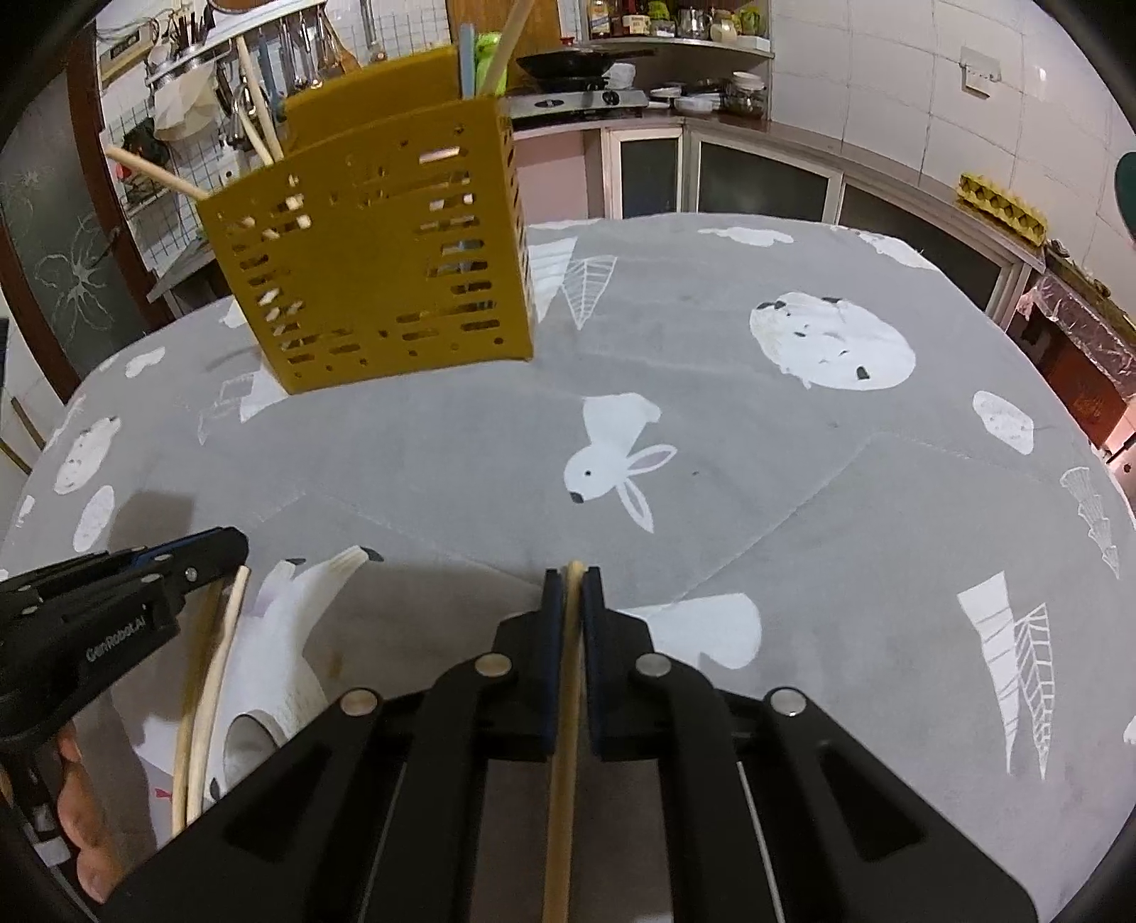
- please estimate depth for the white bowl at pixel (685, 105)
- The z-distance from the camera to the white bowl at pixel (685, 105) is 104.9 centimeters.
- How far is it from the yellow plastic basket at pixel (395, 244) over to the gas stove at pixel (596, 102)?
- The distance separating the yellow plastic basket at pixel (395, 244) and the gas stove at pixel (596, 102) is roughly 121.8 centimeters.
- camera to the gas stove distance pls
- Relative to the camera, the gas stove sits at a depth of 92.5 centimeters.
